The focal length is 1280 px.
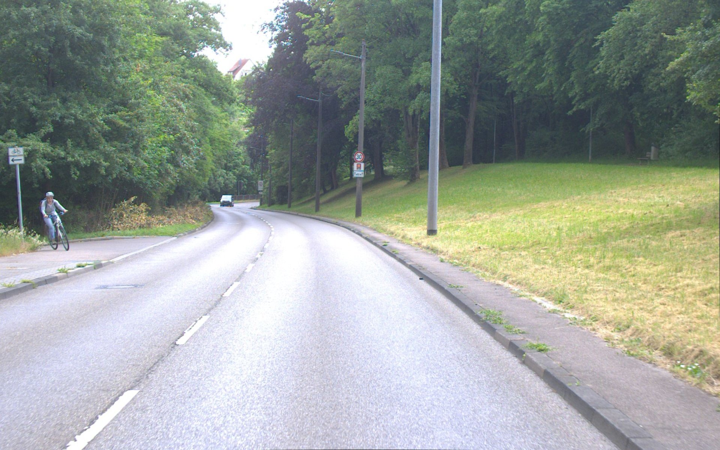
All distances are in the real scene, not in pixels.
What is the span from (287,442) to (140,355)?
4560 millimetres

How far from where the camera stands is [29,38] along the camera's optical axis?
43.9 metres

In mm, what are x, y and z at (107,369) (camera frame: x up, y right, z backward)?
(-1300, -2190, -11266)

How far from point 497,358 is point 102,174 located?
38.0m

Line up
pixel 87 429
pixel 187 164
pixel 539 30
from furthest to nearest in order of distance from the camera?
pixel 539 30 → pixel 187 164 → pixel 87 429

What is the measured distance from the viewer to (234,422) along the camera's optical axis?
8757 mm

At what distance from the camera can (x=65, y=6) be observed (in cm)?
4580

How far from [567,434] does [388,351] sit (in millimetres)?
4560

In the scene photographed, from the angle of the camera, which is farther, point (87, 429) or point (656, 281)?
point (656, 281)

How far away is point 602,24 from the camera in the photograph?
69.1m

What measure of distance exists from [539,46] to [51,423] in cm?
6986

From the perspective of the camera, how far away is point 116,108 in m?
47.2

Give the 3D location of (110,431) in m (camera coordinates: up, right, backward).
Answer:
(-1.36, -1.61, -8.37)

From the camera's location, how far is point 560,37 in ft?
228

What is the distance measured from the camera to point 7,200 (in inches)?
1840

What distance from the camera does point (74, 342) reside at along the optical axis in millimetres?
13340

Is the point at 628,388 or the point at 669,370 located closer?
the point at 628,388

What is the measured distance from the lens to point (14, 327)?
49.2ft

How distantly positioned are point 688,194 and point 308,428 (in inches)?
1221

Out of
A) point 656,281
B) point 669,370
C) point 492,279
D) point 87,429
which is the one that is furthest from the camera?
point 492,279

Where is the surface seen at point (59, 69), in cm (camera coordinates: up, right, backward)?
(533, -1062, -4570)

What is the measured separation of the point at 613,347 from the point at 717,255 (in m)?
8.52

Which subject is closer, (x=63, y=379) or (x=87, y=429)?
(x=87, y=429)
